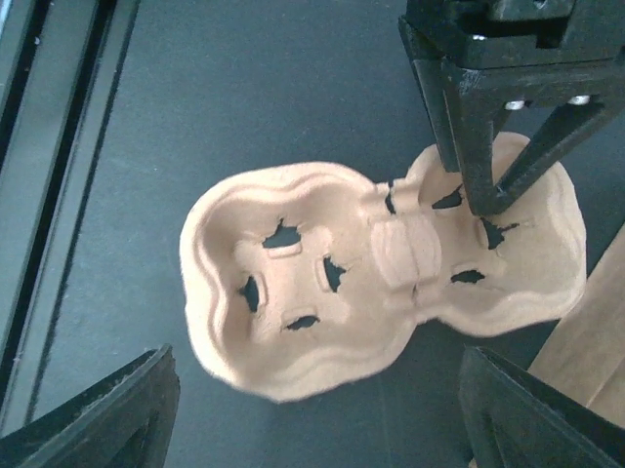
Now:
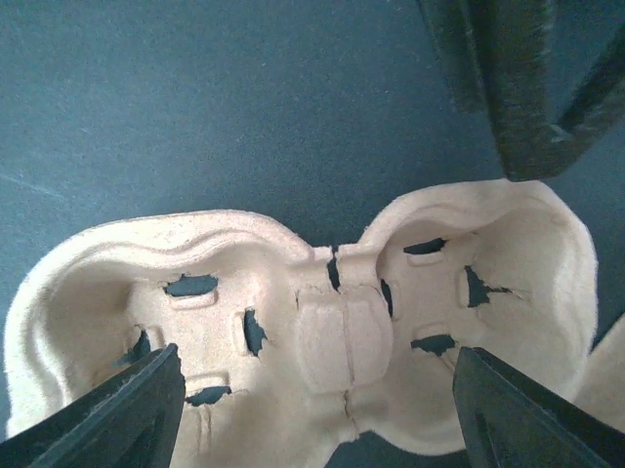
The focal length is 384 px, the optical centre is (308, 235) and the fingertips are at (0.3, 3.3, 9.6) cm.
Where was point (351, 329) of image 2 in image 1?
[411, 235]
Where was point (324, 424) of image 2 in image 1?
[402, 313]
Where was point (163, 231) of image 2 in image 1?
[277, 175]
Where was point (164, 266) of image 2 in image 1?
[277, 202]
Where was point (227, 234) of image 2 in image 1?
[317, 177]
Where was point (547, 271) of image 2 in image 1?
[541, 198]
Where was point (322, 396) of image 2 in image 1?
[397, 293]
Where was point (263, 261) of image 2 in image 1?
[338, 206]
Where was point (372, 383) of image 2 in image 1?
[433, 278]
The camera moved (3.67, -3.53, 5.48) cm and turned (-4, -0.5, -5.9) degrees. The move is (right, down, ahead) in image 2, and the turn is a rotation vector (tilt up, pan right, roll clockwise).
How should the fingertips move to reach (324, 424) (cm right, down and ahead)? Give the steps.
In image 1: (402, 313)
Lens distortion: small
With the camera's turn undone = (402, 313) rotated by (4, 0.5, 5.9) degrees = (397, 295)
Disparity in y = 295 - 424 = -129 px
Pixels from centre = 295 - 235 = 60 px
Depth = (focal length * move down - pixels from centre * move ahead) / disparity = (384 * (-3.53) - 60 * 5.48) / (-129) = (-1355.52 - 328.8) / (-129) = -1684.32 / (-129) = 13.1 cm
Right of the camera = (x - centre x) * depth / focal length = (324 - 308) * 13.1 / 384 = 0.5 cm
Down from the camera = (y - centre y) * depth / focal length = (424 - 235) * 13.1 / 384 = 6.4 cm
Offset = (right, down, depth) - fingertips = (0.5, 6.4, 13.1) - (0.3, 3.3, 9.6) = (0.2, 3.1, 3.5) cm
Is that point where the fingertips would close? no
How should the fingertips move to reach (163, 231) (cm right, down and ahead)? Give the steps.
In image 1: (277, 175)
Lens distortion: small
With the camera's turn undone = (277, 175) rotated by (4, 0.5, 5.9) degrees = (288, 145)
Disparity in x = 288 - 163 = 125 px
Pixels from centre = 288 - 308 = -20 px
Depth = (focal length * move right - pixels from centre * move ahead) / disparity = (384 * 3.67 - (-20) * 5.48) / 125 = (1409.28 - (-109.6)) / 125 = 1518.88 / 125 = 12.2 cm
Right of the camera = (x - centre x) * depth / focal length = (163 - 308) * 12.2 / 384 = -4.6 cm
Down from the camera = (y - centre y) * depth / focal length = (231 - 235) * 12.2 / 384 = -0.1 cm
Offset = (right, down, depth) - fingertips = (-4.6, -0.1, 12.2) - (0.3, 3.3, 9.6) = (-4.9, -3.4, 2.6) cm
Is that point where the fingertips would close? no
